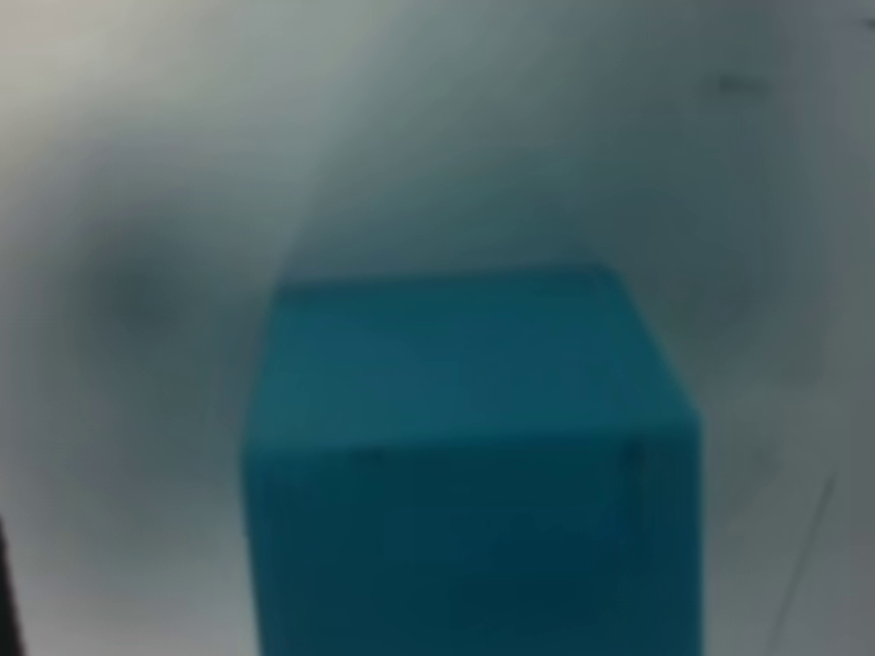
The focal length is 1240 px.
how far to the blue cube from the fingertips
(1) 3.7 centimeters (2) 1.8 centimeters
(2) 1.8 centimeters
